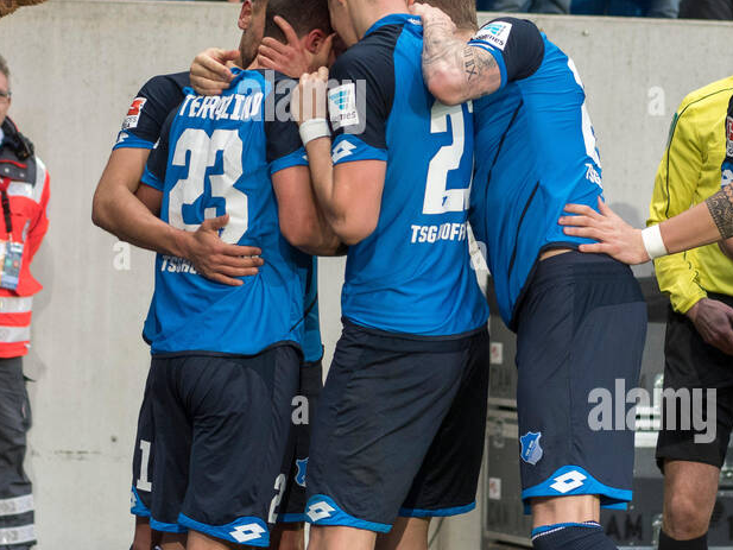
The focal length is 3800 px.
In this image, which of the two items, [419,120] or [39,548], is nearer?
[419,120]

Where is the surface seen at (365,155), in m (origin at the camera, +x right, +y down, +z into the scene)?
(0.00, -0.31, 9.76)

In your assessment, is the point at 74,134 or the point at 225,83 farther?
the point at 74,134

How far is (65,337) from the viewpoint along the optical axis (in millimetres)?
16824

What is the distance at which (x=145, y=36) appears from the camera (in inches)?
666

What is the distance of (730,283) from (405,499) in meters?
2.57

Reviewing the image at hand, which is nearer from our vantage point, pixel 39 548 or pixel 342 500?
pixel 342 500

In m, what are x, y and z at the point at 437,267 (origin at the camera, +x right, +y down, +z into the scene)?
(0.19, -0.02, 10.06)

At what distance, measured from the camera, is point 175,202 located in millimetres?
10952

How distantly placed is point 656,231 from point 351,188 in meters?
0.96

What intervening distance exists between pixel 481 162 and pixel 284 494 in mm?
1144

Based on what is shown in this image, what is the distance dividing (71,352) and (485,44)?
23.4 ft

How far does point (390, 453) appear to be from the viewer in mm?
9779

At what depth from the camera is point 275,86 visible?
10.7 meters

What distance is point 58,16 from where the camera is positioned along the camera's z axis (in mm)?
16780

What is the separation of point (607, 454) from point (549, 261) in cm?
55

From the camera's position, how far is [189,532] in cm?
1029

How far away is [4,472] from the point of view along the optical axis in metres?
15.7

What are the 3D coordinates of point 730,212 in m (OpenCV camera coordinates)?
(0.96, -0.17, 10.04)

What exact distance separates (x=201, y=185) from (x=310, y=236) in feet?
1.90

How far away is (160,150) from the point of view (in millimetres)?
11196
